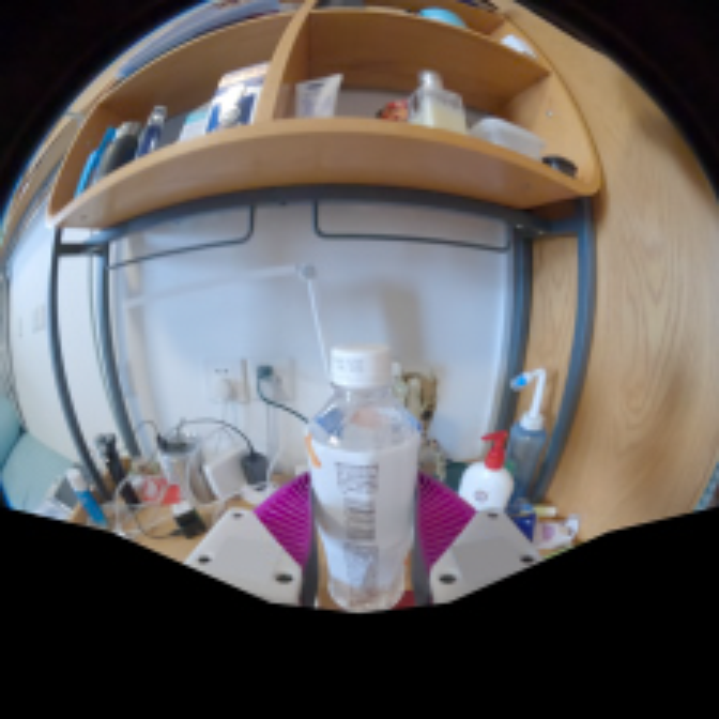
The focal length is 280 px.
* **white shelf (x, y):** Not in this picture.
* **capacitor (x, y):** Not in view.
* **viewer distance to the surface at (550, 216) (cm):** 32.7
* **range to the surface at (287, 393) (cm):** 49.5
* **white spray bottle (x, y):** (492, 476)
